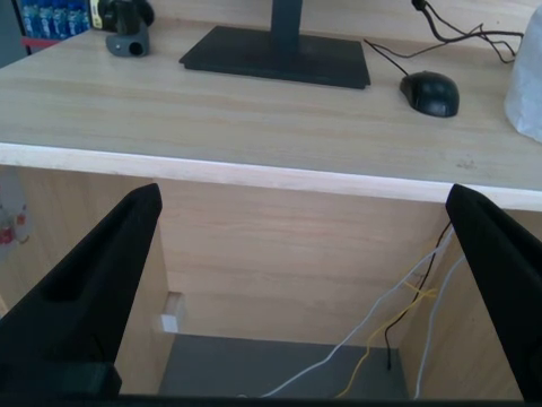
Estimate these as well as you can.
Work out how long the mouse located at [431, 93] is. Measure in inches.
It comes to about 2.6 in.
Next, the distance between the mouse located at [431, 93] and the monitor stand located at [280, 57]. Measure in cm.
Roughly 19.1 cm.
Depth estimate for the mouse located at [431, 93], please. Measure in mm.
It's 369 mm away.
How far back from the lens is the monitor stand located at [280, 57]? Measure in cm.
Close to 45.8 cm.
